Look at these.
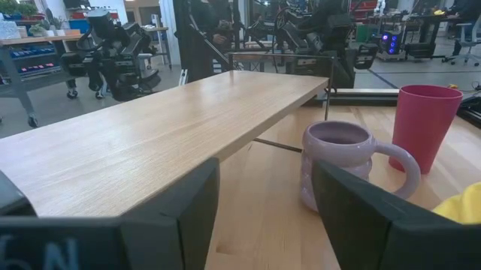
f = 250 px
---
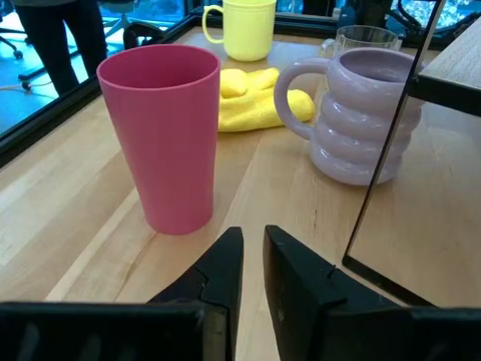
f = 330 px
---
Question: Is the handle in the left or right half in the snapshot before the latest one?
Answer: right

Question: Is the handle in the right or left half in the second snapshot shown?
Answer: right

